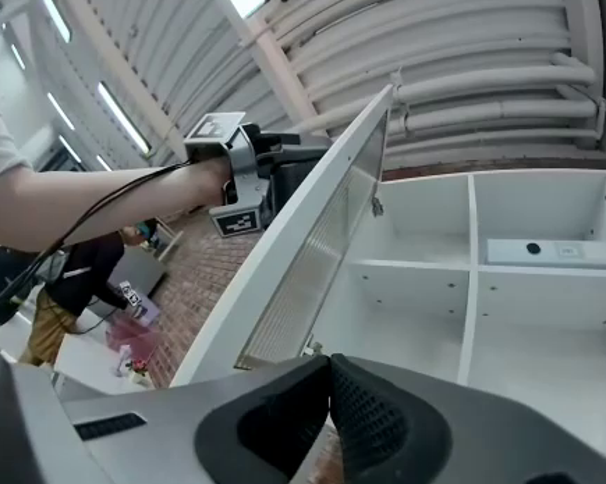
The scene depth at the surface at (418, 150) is 46.6 in.
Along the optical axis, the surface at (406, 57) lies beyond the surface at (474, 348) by 26.0 in.
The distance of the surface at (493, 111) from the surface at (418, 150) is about 20.4 in.
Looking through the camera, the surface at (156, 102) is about 97.4 in away.
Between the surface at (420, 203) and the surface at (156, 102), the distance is 144.7 in.
